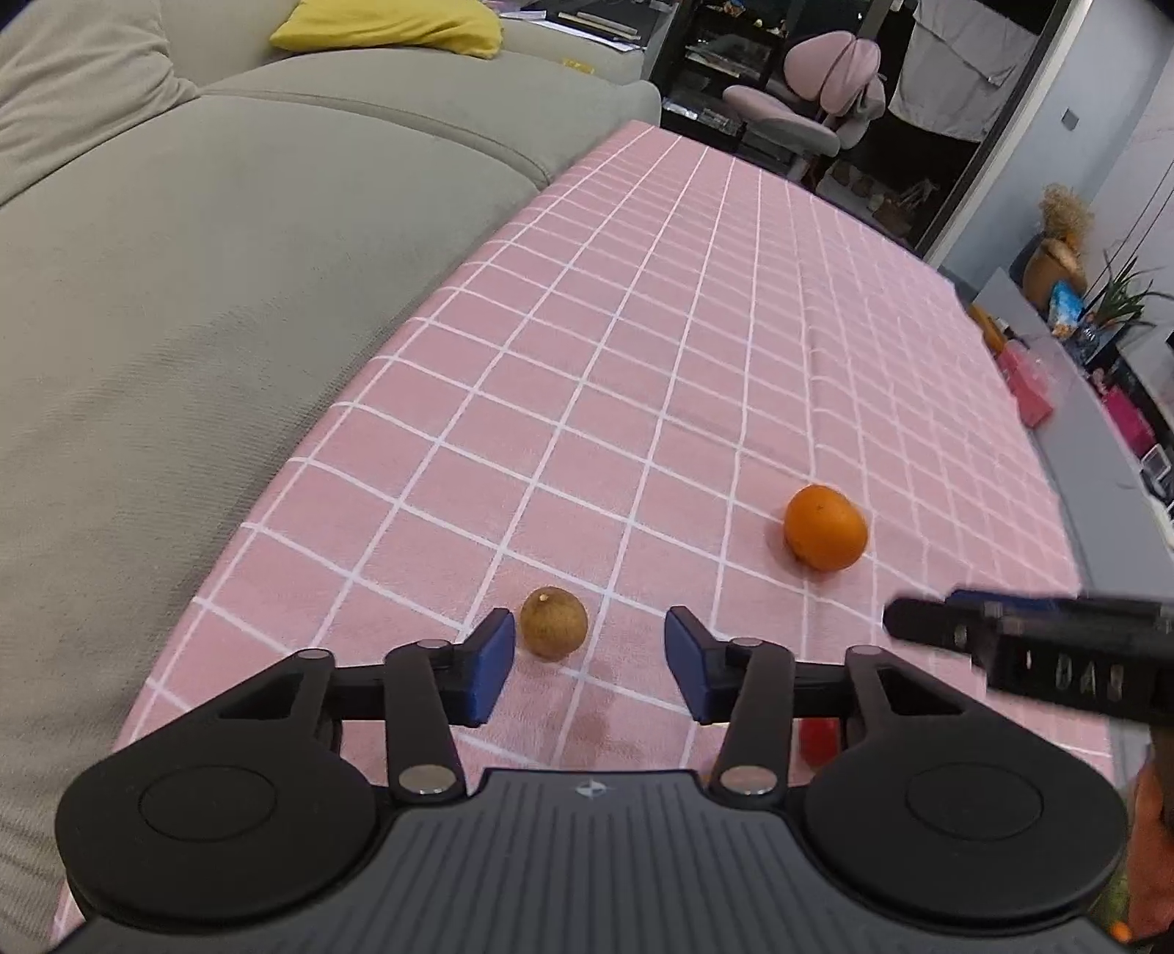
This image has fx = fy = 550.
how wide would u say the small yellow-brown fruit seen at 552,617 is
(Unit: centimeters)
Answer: Somewhere near 2.6 cm.
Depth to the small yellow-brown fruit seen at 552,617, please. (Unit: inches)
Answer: Roughly 7.5 in from the viewpoint.
